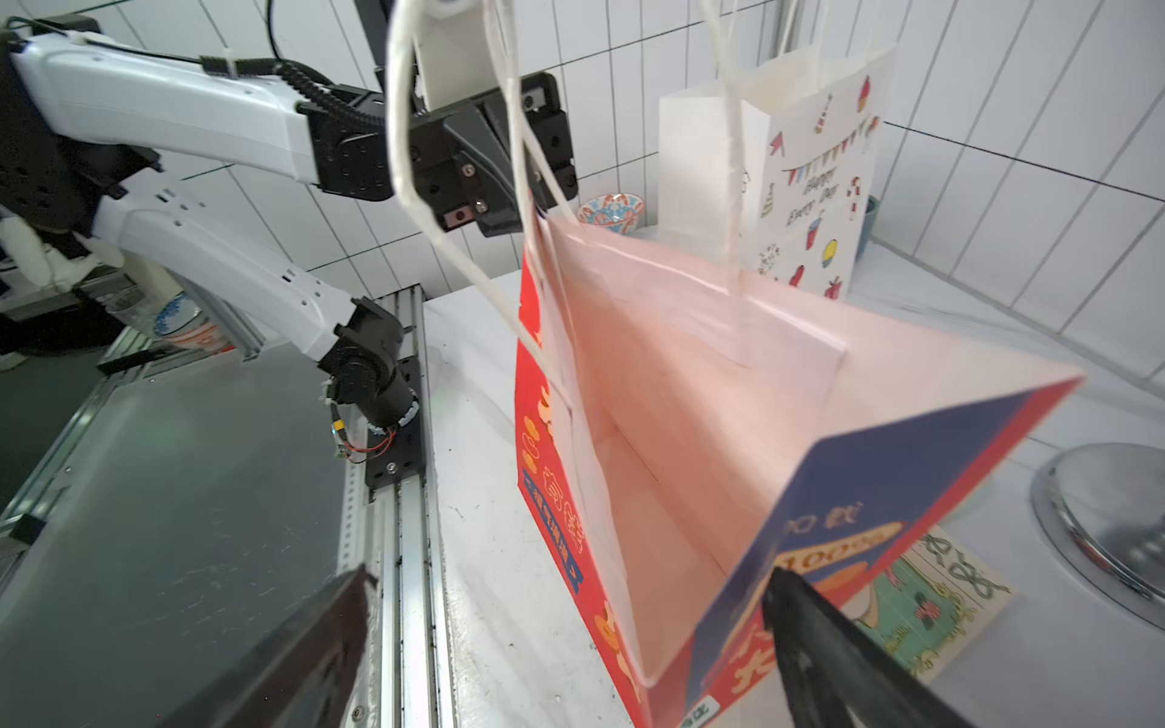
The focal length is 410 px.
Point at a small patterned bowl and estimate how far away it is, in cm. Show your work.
Position in the image: (612, 210)
Edges: (587, 201), (642, 219)
Apparent size = sqrt((642 - 587)^2 + (219 - 201)^2) = 58 px
True size ≈ 10.8 cm
Distance = focal length * true size / apparent size = 410 * 10.8 / 58 = 76.3 cm
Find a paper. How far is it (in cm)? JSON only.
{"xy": [936, 597], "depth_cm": 31.2}
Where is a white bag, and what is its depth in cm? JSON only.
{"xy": [810, 102], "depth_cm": 33.4}
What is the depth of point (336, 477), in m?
0.491
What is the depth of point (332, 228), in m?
0.662
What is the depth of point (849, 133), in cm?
38.8
